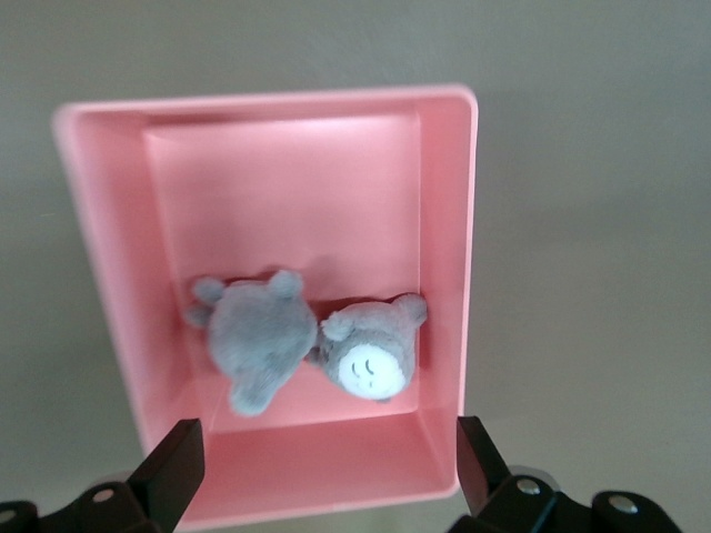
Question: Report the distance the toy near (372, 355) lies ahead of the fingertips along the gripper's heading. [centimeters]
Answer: 16.3 cm.

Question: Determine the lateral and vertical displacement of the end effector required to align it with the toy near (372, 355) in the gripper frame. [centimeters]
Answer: 2.4 cm to the right / 2.6 cm down.

